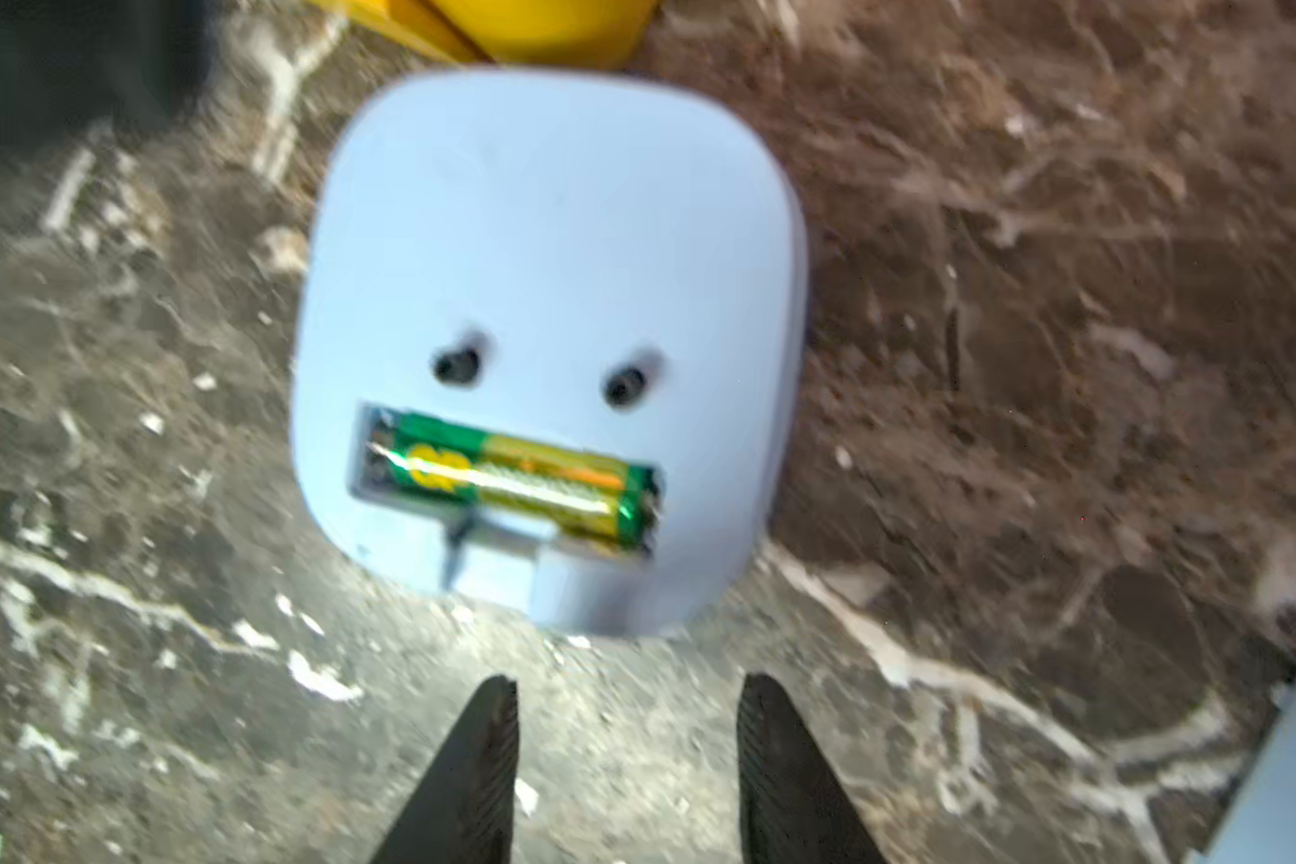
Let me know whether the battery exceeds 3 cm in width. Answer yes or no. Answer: No.
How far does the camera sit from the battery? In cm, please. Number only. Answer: 10.9
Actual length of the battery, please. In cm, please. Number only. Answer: 5.6
